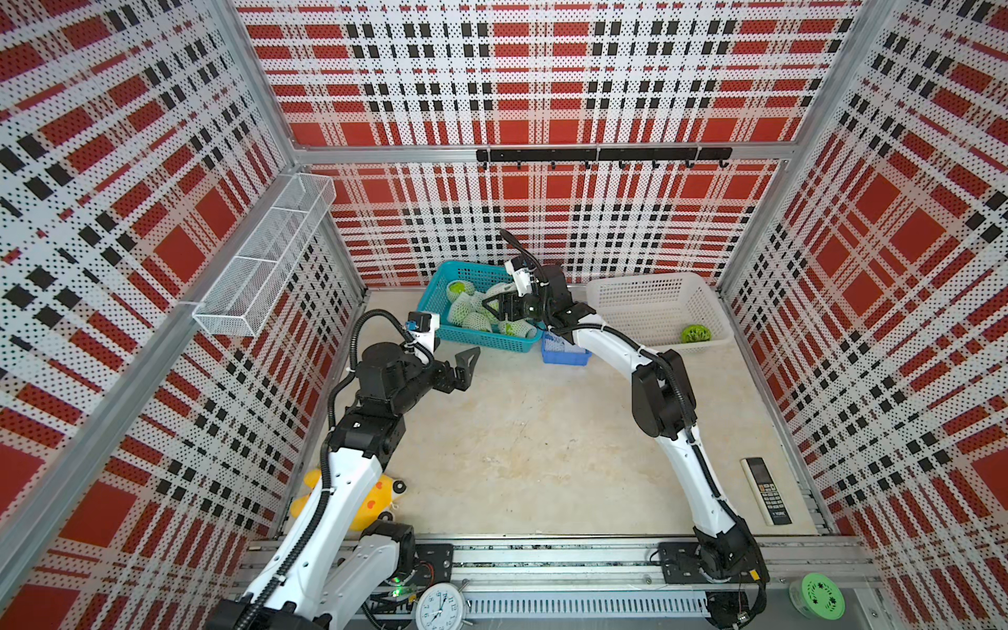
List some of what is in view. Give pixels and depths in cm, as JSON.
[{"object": "green custard apple", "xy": [691, 333], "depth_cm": 103.1}, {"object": "black hook rail", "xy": [489, 155], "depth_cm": 89.6}]
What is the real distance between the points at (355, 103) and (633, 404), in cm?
85.1
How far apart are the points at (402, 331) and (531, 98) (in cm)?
58.7
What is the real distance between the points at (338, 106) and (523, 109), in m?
0.405
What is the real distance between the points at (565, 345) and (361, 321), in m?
0.608
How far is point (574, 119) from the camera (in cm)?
86.9
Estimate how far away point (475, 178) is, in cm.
98.9
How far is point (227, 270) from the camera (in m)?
0.683
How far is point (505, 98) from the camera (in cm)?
83.5
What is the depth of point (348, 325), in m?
1.213
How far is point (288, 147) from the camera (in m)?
0.880
